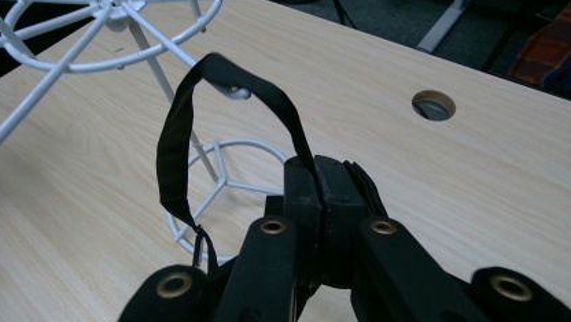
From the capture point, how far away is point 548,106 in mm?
340

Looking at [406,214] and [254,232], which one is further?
[406,214]

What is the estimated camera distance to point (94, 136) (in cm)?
36.6

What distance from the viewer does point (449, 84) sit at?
368 millimetres

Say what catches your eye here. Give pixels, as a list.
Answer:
- black strap [175, 137]

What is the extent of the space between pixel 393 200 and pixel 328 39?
258 mm

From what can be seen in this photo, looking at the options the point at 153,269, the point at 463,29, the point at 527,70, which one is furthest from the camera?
the point at 463,29

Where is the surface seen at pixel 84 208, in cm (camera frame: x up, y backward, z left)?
(-5.1, -31.3, 21.3)

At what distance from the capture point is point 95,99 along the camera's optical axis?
40.0cm

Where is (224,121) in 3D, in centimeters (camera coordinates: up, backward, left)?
(4.8, -36.1, 7.4)

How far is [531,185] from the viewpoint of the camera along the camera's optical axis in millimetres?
291

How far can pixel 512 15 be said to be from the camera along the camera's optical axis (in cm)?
136.9

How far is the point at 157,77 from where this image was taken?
0.179 m

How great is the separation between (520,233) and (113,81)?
51.2cm

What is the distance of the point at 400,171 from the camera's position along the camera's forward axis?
309 millimetres

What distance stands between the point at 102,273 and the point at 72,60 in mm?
219

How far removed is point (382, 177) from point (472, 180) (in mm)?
89

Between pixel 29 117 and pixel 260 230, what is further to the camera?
pixel 29 117
